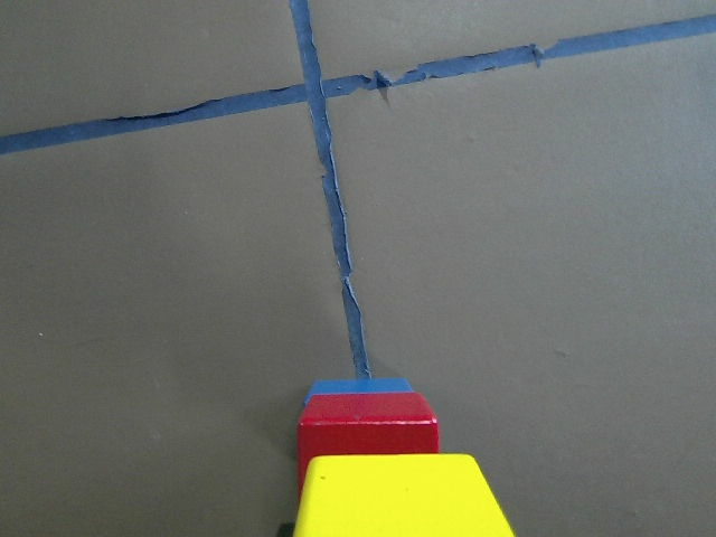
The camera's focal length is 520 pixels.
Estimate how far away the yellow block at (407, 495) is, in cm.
13.7
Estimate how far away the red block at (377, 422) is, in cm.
19.2
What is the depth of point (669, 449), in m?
0.278
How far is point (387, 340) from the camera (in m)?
0.280
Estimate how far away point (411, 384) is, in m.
0.279
